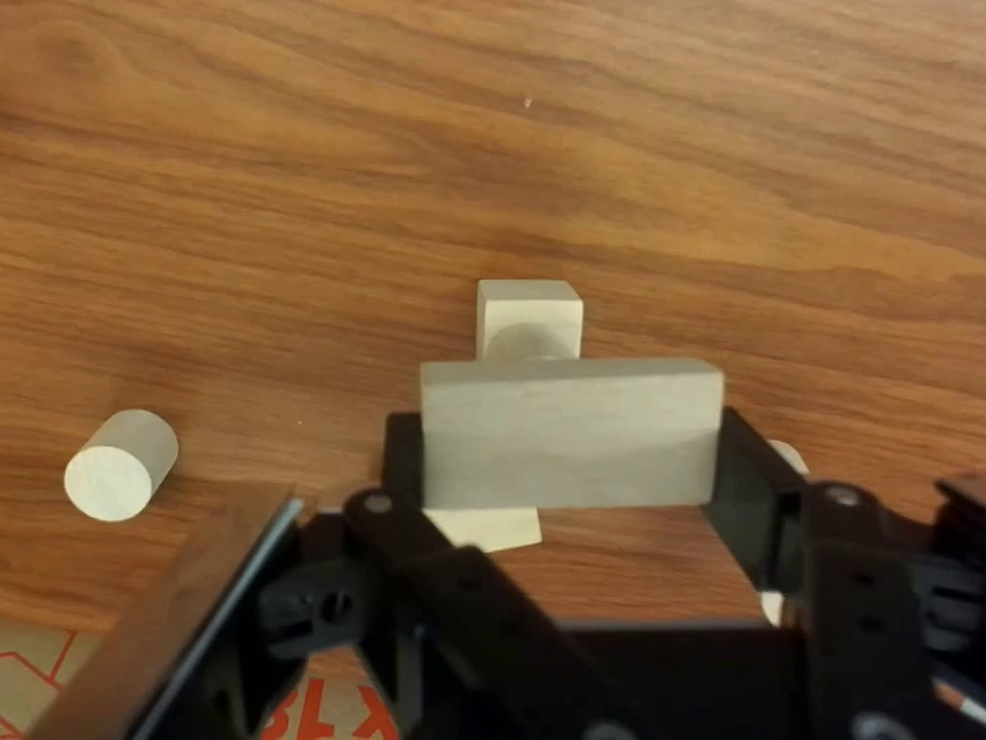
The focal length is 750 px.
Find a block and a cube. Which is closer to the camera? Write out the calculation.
Block: pixel (571, 438), depth ≈ 15.2 cm
Cube: pixel (531, 299), depth ≈ 23.7 cm
Compare the depths: 15.2 < 23.7
Answer: block
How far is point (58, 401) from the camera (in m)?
0.280
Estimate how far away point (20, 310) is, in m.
0.267
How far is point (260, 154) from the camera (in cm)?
24.8
